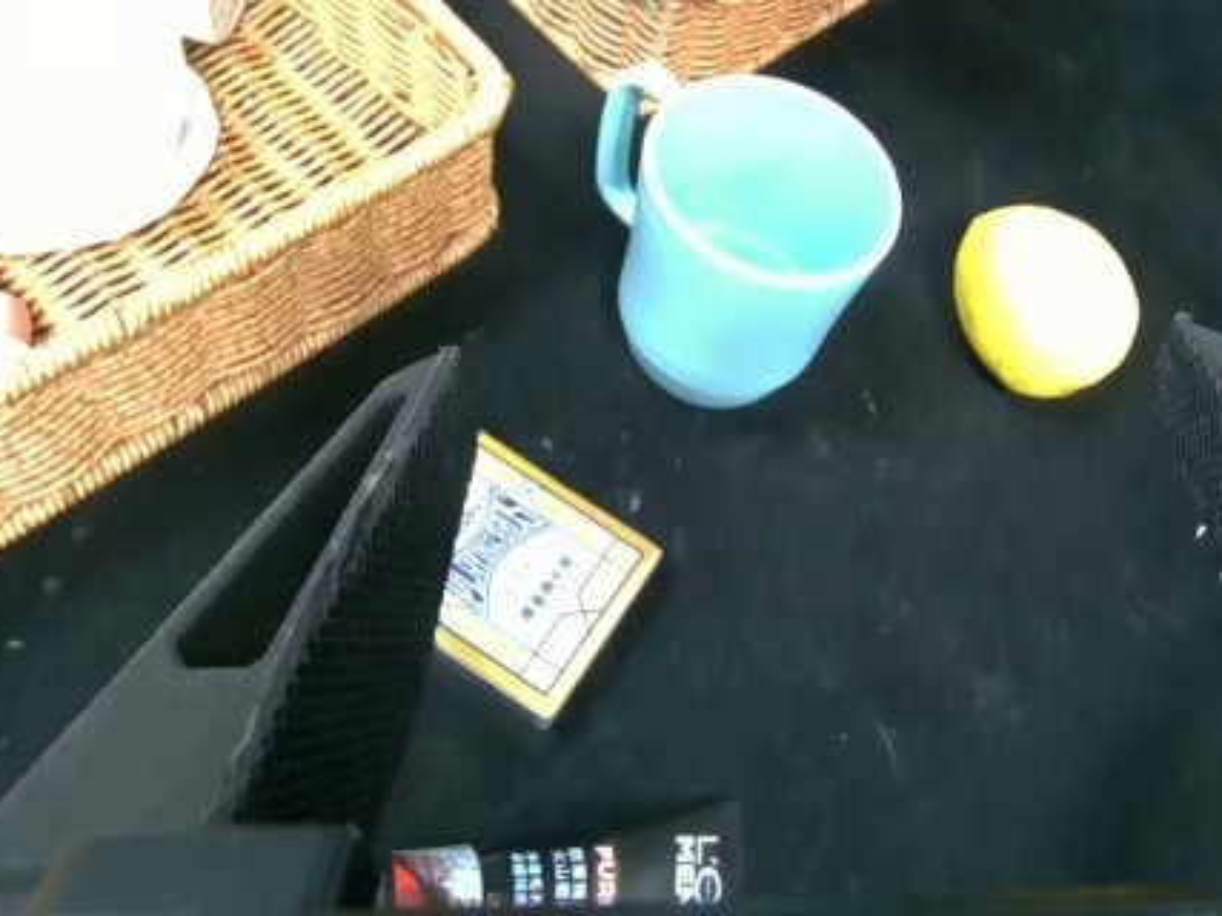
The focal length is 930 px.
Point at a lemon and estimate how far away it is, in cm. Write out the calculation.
Location: (1045, 301)
Edge pixels: (1008, 206), (1081, 389)
Size in the image = sqrt((1081 - 1008)**2 + (389 - 206)**2) = 197 px
True size ~ 7.6 cm
Distance from the camera = focal length * true size / size in the image = 930 * 7.6 / 197 = 35.9 cm
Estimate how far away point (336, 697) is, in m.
0.081
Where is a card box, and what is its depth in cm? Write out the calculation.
Location: (530, 588)
Edge pixels: (461, 665), (575, 493)
Size in the image = sqrt((575 - 461)**2 + (665 - 493)**2) = 206 px
True size ~ 6.1 cm
Distance from the camera = focal length * true size / size in the image = 930 * 6.1 / 206 = 27.5 cm
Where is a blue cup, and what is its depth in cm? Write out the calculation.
Location: (745, 213)
Edge pixels: (743, 405), (751, 76)
Size in the image = sqrt((751 - 743)**2 + (405 - 76)**2) = 329 px
True size ~ 11.1 cm
Distance from the camera = focal length * true size / size in the image = 930 * 11.1 / 329 = 31.4 cm
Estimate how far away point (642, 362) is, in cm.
33.5
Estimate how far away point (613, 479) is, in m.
0.318
